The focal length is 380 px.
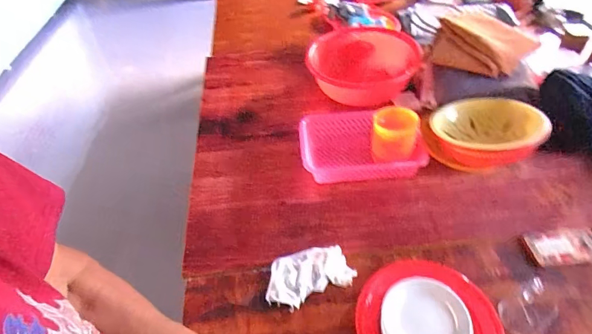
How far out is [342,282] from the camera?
0.791 metres

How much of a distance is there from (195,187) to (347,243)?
17.10 inches

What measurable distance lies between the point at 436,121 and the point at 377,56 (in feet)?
1.298

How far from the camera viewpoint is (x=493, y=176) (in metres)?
0.946

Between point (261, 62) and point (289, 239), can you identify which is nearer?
point (289, 239)

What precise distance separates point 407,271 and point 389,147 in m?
0.309

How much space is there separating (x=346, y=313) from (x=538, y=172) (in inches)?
26.30

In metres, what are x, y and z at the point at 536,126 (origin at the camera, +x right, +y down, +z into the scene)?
(0.614, -0.104, 0.981)

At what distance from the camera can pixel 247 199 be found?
3.231ft

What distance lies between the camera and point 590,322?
760 mm

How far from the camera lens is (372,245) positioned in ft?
2.789

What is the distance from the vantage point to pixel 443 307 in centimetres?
67.4

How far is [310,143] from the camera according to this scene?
1.042 meters

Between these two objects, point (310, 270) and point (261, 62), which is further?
point (261, 62)

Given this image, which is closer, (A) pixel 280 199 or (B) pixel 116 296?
(B) pixel 116 296

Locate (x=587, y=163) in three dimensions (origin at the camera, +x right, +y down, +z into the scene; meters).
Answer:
(0.736, -0.008, 0.969)

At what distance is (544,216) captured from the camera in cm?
88.7

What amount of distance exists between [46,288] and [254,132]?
2.865ft

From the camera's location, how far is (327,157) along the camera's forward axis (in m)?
1.018

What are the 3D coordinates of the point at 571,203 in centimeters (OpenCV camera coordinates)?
(68.2, 8.9, 95.0)

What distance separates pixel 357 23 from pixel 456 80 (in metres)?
0.479

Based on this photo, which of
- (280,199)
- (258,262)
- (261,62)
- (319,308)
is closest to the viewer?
(319,308)

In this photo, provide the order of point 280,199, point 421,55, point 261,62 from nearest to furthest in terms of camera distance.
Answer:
point 280,199, point 421,55, point 261,62
